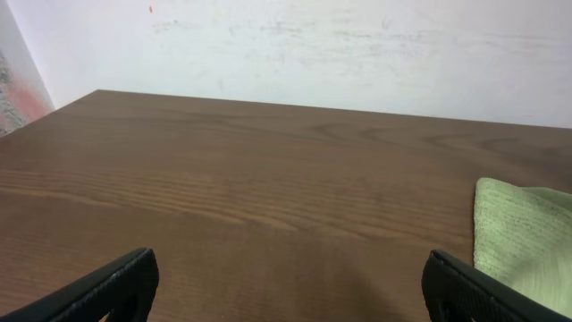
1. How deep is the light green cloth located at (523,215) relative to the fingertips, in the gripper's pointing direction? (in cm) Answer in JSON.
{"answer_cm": 21.5}
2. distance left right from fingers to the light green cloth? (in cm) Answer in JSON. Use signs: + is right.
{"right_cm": 28.6}
